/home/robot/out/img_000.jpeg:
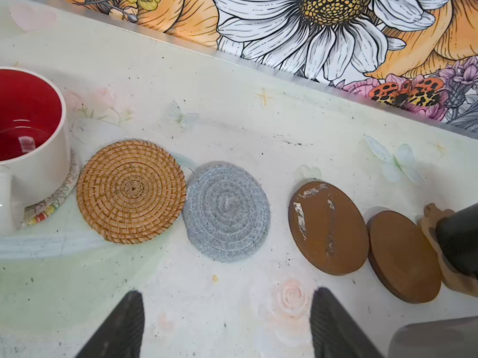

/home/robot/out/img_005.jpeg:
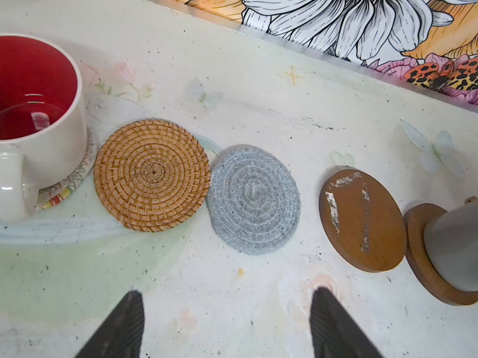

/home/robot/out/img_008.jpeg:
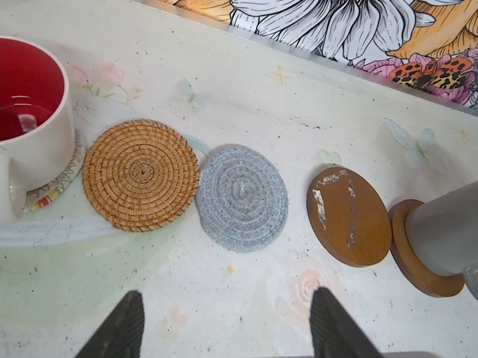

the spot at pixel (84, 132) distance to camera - 0.283 metres
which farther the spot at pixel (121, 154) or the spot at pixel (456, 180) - The spot at pixel (456, 180)
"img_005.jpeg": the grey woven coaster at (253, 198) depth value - 0.311 metres
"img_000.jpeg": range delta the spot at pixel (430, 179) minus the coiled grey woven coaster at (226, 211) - 0.188 metres
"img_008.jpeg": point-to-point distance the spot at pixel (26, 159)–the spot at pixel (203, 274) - 0.165 metres
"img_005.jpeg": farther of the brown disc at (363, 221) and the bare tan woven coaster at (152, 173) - The brown disc
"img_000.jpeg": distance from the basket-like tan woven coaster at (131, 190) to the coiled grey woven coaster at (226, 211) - 0.104 metres
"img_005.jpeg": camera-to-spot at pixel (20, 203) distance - 0.183 metres
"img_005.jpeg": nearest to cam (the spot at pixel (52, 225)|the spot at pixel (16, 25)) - The spot at pixel (52, 225)
